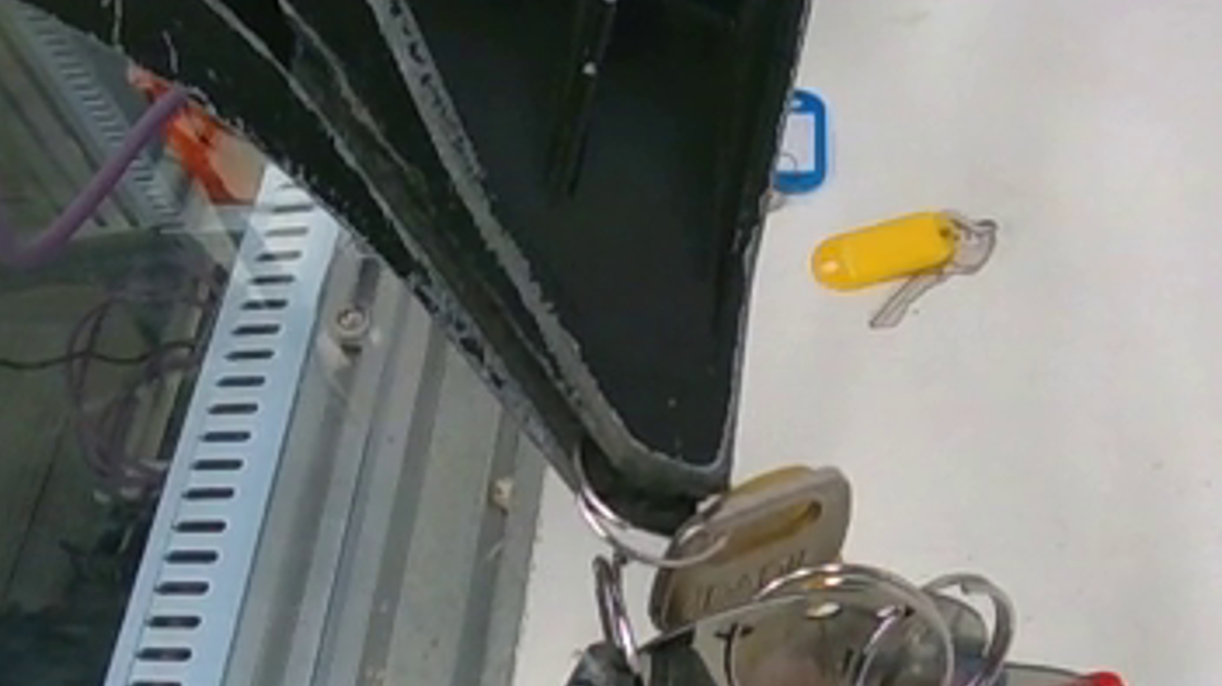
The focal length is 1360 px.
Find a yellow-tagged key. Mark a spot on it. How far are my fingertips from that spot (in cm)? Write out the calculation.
Where the fingertips would meet: pixel (646, 675), depth ≈ 14.9 cm
Yellow-tagged key: pixel (906, 245), depth ≈ 44.4 cm
Ahead = object depth − fingertip depth = 44.4 − 14.9 = 29.5 cm
Right of the fingertips ≈ 8.2 cm
Down from the fingertips ≈ -10.6 cm
Total distance = √(ahead² + right² + down²) = √(29.5² + 8.2² + (-10.6)²) = 32.4 cm
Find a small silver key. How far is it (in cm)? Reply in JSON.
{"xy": [976, 235], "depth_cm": 44.7}
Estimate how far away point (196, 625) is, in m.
0.422
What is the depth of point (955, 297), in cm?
43.8
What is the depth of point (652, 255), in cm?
15.3
